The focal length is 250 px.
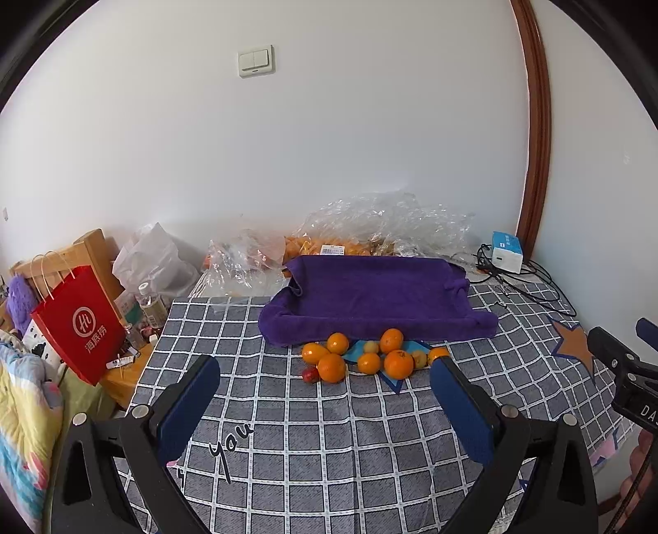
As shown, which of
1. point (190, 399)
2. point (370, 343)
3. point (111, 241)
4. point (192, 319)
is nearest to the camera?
point (190, 399)

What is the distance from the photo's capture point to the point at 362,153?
1.849 feet

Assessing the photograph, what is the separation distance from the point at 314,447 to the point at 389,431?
3.57 inches

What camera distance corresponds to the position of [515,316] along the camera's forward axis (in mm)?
385

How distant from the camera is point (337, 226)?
24.11 inches

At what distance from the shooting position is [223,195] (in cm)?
61.8

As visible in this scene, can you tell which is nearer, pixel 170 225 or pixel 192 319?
pixel 192 319

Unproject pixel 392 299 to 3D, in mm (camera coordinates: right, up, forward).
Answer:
(129, -27, 467)

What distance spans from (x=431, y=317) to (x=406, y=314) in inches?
1.78

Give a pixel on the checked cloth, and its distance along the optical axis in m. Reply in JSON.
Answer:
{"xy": [329, 444], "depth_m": 0.250}

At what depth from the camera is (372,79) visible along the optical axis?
453 millimetres

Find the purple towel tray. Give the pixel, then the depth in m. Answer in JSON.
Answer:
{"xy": [378, 296], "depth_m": 0.477}

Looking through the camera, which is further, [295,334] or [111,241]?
[111,241]

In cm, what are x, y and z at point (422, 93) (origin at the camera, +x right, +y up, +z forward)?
(24.5, 48.2, 46.4)

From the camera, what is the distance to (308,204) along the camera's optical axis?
639 mm

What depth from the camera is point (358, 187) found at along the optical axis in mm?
612

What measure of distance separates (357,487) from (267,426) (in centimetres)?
13.1

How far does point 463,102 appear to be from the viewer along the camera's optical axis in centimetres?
46.2

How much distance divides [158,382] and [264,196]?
19.96 inches
